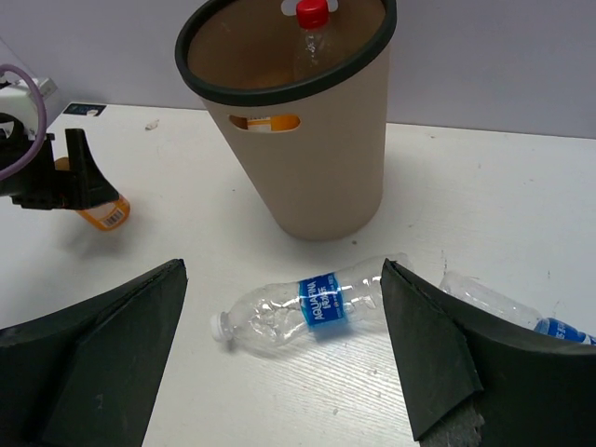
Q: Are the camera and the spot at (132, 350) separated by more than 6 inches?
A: no
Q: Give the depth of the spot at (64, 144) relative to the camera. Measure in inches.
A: about 28.7 inches
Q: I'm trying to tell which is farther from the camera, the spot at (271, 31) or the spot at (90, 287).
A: the spot at (90, 287)
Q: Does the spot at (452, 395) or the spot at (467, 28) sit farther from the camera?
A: the spot at (467, 28)
